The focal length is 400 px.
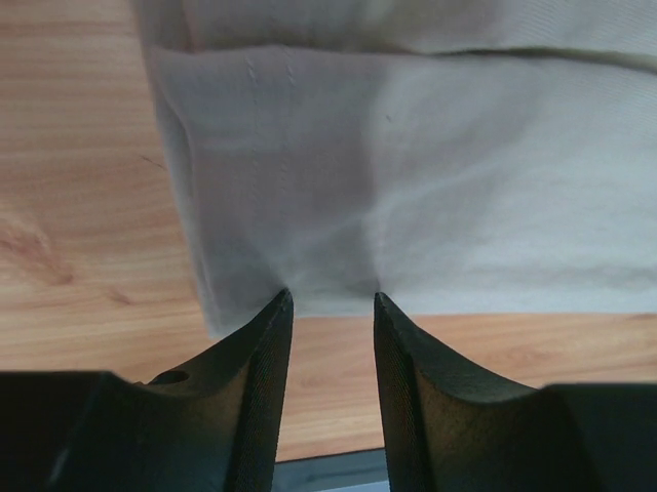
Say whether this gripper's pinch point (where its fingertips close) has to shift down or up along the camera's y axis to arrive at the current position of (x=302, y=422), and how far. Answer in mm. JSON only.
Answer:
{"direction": "down", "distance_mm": 99}

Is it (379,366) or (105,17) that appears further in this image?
(379,366)

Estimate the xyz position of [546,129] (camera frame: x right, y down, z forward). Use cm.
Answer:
(5.5, -3.1, 10.4)

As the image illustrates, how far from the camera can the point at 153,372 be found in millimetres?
188

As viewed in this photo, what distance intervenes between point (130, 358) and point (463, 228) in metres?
0.149

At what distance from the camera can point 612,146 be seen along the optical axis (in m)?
0.111

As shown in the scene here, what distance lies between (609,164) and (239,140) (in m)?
0.105

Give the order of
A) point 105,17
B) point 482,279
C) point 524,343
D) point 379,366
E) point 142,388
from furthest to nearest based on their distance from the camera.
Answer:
1. point 524,343
2. point 482,279
3. point 379,366
4. point 105,17
5. point 142,388

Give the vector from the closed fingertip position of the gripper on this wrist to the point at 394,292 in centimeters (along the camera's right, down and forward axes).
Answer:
(2.4, -0.3, 0.6)

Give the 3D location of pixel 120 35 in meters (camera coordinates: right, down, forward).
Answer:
(-0.042, -0.042, 0.078)

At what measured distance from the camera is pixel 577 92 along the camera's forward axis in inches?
3.82

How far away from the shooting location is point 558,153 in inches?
4.35

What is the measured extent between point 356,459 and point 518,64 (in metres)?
0.364

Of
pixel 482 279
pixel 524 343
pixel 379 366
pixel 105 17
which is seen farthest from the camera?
pixel 524 343

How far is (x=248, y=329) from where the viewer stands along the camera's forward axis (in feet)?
0.348

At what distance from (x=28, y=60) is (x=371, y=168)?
7.8 cm

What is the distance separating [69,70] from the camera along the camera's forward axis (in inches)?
3.21

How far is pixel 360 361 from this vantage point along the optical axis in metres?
0.208

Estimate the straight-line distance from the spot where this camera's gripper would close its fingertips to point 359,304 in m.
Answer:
0.015

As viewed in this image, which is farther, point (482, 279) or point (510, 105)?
point (482, 279)

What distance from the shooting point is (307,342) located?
0.185 meters

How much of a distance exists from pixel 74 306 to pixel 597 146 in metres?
0.176

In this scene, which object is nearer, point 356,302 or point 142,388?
point 142,388

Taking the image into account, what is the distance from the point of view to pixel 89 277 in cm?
13.0

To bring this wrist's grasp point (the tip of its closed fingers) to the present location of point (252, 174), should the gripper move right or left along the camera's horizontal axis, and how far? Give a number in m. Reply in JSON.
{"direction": "left", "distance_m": 0.021}

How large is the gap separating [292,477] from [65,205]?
35.7 cm

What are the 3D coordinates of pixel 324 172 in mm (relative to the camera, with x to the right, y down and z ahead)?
(-3, -20, 107)
